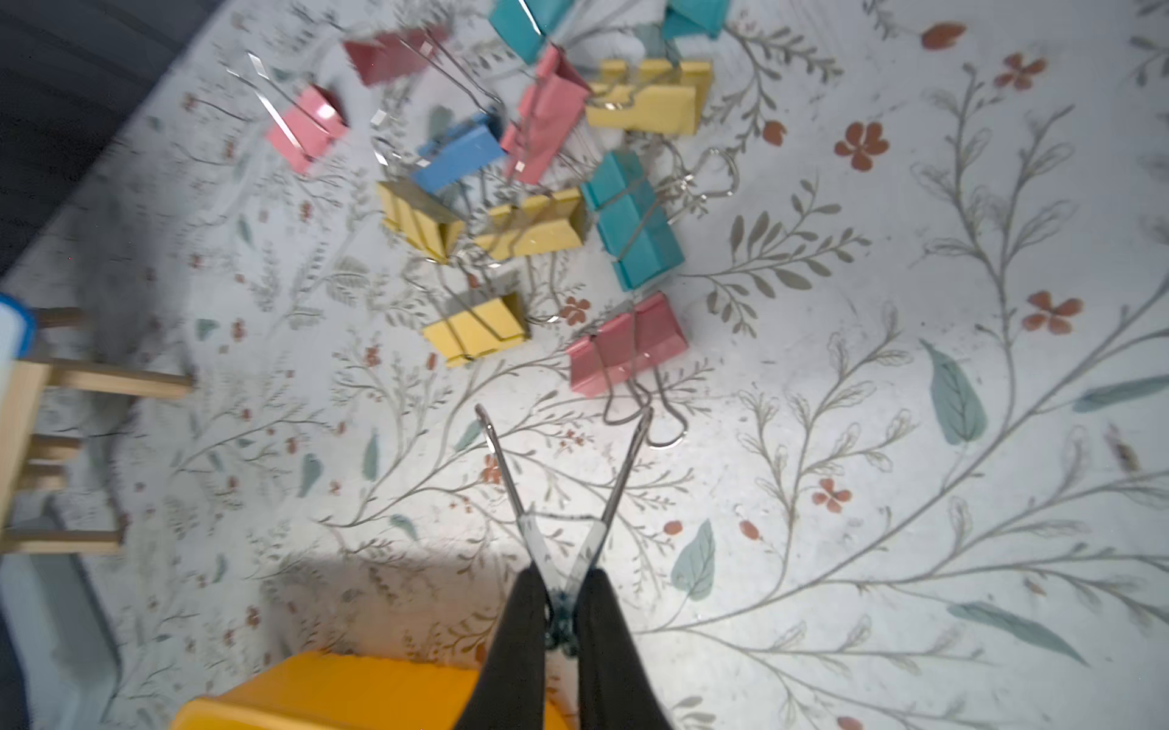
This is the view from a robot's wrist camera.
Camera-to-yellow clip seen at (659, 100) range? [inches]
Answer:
The yellow clip seen at (659, 100) lies at roughly 6.7 inches from the camera.
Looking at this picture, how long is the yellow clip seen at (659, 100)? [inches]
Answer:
Judging from the image, the yellow clip seen at (659, 100) is about 1.9 inches long.
